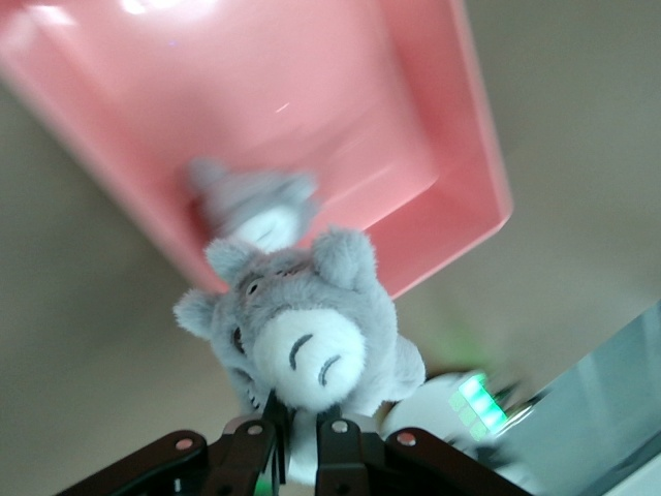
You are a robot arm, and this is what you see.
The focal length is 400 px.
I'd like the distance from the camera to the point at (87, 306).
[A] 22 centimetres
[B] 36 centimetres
B
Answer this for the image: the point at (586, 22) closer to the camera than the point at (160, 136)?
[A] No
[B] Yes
A
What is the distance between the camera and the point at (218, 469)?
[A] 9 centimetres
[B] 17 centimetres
A
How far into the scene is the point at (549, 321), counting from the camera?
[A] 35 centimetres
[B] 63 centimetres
B
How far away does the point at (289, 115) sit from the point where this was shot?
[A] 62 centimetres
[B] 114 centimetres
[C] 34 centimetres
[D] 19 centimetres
C
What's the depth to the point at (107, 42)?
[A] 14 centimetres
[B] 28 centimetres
B
